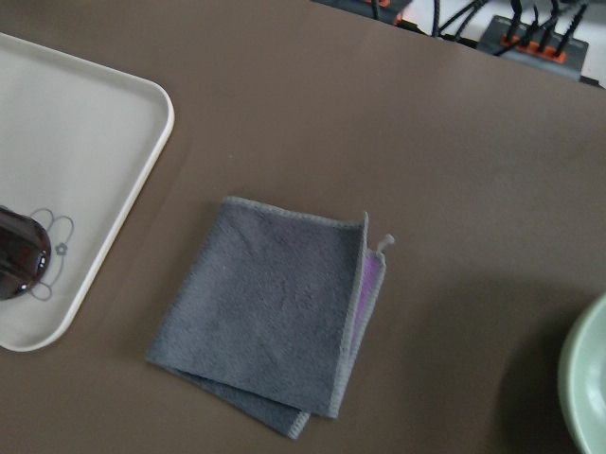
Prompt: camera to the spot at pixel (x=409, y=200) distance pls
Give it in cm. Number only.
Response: 33.0

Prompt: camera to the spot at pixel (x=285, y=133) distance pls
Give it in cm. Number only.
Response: 35.9

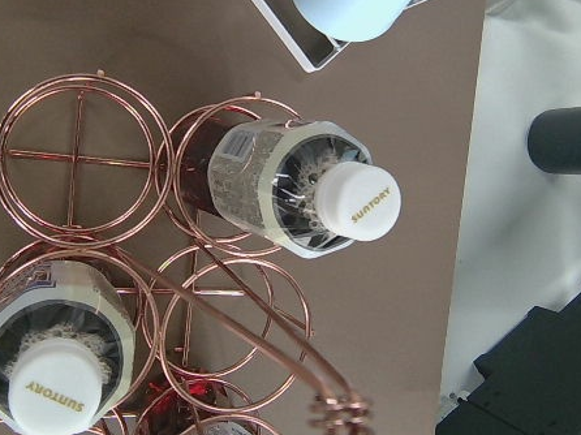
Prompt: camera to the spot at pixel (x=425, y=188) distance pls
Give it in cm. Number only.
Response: 50.8

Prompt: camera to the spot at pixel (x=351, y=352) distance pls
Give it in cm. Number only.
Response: 49.5

